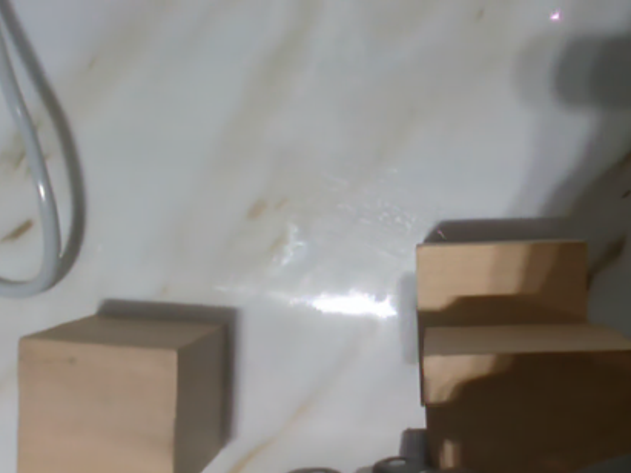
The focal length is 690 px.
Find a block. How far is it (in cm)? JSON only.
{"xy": [120, 377], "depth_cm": 25.5}
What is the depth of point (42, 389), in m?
0.258
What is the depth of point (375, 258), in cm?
30.4
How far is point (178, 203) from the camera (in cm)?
30.6
